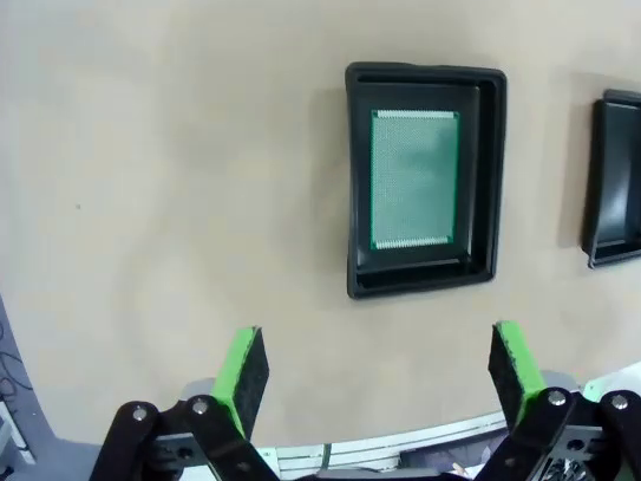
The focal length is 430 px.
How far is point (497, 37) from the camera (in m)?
0.360
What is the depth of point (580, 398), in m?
0.093
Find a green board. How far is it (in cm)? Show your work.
Pixel: (414, 177)
Endpoints: (412, 247), (415, 110)
Size in the image = √((415 − 412)² + (247 − 110)²) = 137 px
Physical size ≈ 12.2 cm
Depth = focal length × physical size / size in the image = 430 × 12.2 / 137 = 38.3 cm
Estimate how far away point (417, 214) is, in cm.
37.9
